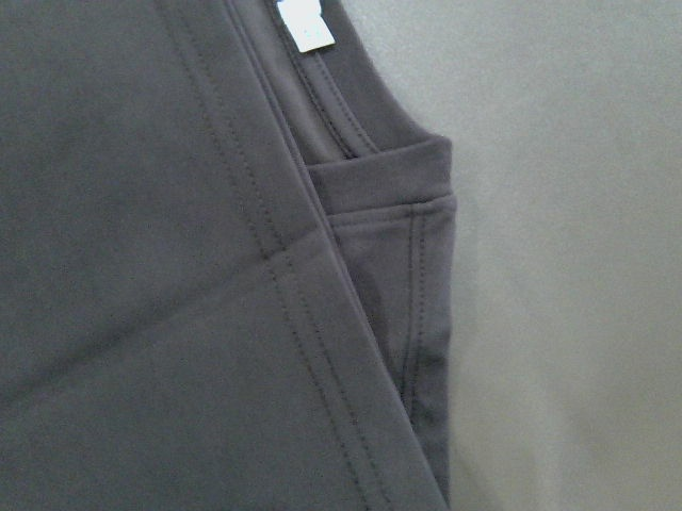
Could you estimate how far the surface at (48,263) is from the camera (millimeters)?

148 millimetres

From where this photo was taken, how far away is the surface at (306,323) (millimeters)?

148 millimetres

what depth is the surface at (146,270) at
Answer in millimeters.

148 millimetres

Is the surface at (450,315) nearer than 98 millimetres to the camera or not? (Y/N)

N

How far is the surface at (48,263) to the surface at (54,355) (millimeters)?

27 millimetres

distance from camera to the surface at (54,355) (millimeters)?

145 millimetres

